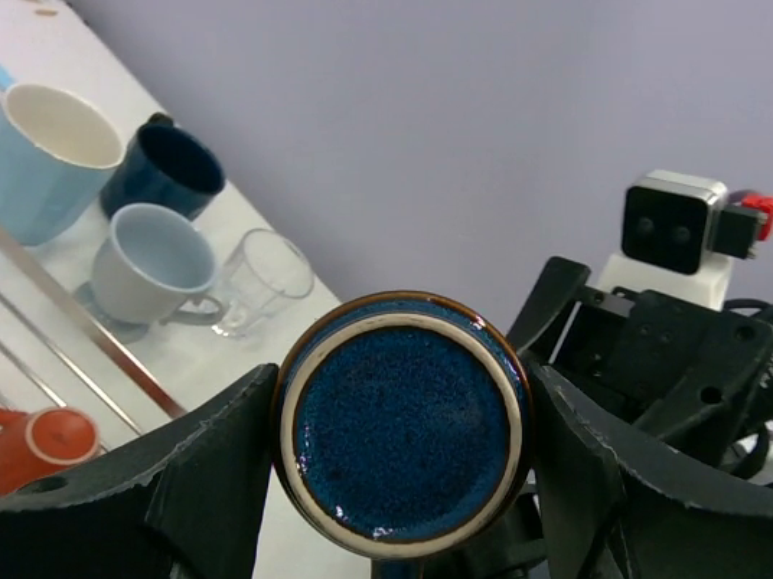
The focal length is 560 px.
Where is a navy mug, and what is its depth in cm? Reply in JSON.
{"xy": [403, 419], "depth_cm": 12.3}
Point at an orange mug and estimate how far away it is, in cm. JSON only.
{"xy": [31, 445], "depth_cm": 30.1}
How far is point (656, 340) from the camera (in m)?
0.25
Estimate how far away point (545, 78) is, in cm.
64.3
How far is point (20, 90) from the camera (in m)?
0.41
